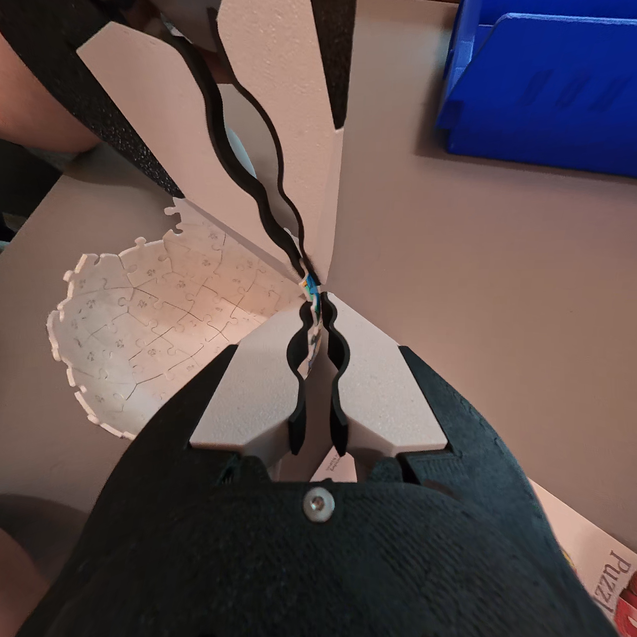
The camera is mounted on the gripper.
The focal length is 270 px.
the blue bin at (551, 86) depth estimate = 18.2 centimeters
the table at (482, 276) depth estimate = 21.8 centimeters
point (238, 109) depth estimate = 29.3 centimeters
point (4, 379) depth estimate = 22.3 centimeters
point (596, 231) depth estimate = 22.1 centimeters
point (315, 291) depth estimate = 12.9 centimeters
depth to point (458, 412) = 7.2 centimeters
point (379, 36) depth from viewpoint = 30.8 centimeters
